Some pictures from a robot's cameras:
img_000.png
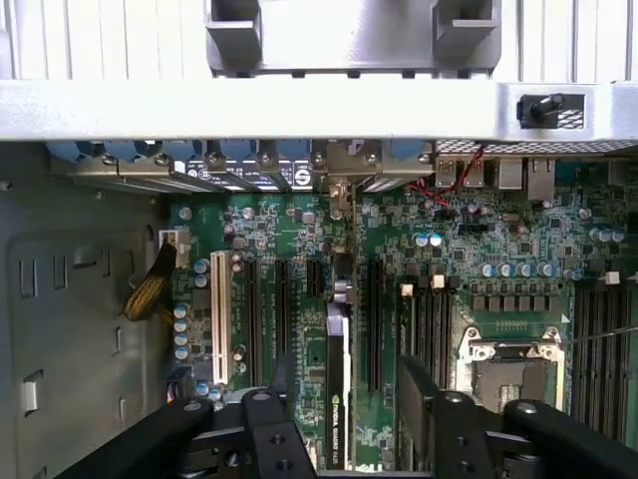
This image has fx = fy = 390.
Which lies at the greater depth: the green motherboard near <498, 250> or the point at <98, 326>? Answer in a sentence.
When the green motherboard near <498, 250> and the point at <98, 326> are compared by camera distance, the farther is the green motherboard near <498, 250>.

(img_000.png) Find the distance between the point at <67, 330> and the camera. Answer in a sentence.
Relative to the camera, the point at <67, 330> sits at a depth of 16.5 centimetres.

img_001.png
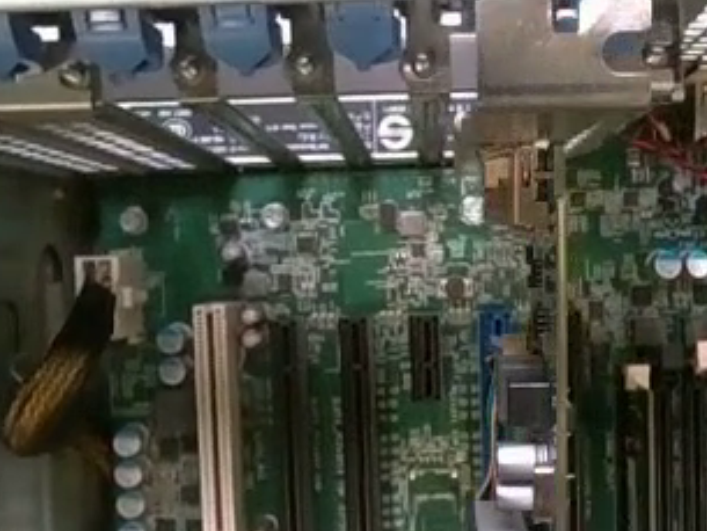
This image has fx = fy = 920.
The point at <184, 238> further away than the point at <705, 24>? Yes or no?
Yes

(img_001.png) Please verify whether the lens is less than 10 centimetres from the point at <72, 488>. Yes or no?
No

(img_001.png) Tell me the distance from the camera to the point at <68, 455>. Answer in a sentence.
The point at <68, 455> has a depth from the camera of 26.3 centimetres.

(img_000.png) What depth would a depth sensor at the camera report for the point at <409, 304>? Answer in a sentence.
The camera's distance to the point at <409, 304> comes out to 26.0 centimetres.

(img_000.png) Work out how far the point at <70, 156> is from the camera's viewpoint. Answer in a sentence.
The point at <70, 156> lies at roughly 14.2 centimetres from the camera.

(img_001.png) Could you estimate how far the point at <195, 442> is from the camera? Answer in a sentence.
The point at <195, 442> lies at roughly 27.5 centimetres from the camera.

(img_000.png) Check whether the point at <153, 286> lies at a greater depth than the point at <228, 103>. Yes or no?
Yes

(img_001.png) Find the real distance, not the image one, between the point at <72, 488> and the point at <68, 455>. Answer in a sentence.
distance from the point at <72, 488> to the point at <68, 455> is roughly 1.0 centimetres

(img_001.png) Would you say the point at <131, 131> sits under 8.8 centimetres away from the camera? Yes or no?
No

